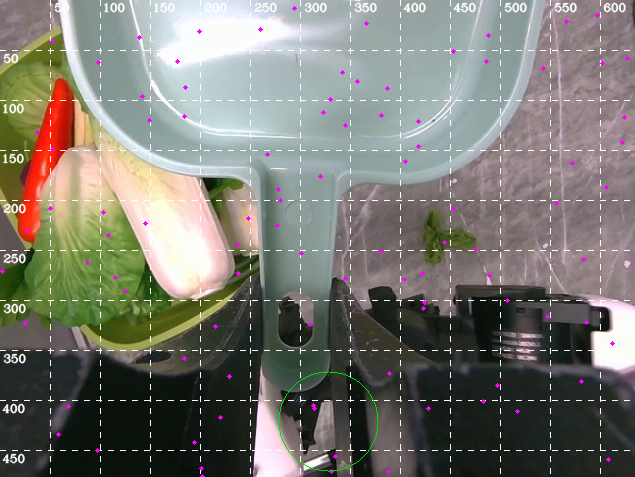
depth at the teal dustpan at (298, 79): 0.135 m
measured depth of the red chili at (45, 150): 0.399 m
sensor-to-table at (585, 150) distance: 0.500 m
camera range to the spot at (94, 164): 0.367 m
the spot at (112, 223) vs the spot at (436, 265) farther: the spot at (436, 265)
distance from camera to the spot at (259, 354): 0.123 m
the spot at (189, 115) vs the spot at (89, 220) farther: the spot at (89, 220)
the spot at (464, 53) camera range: 0.132 m
